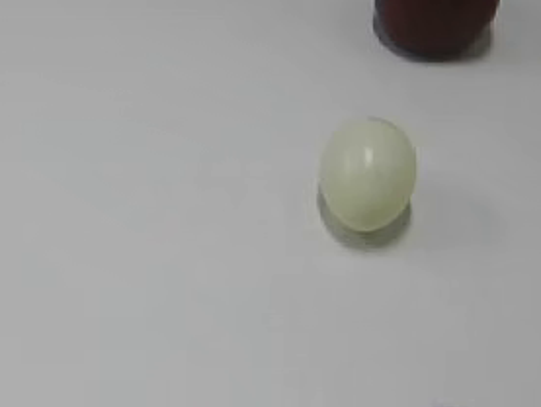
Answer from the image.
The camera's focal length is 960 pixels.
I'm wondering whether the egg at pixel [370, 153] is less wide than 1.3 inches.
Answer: No
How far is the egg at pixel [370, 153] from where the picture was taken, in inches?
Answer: The range from the camera to the egg at pixel [370, 153] is 18 inches.
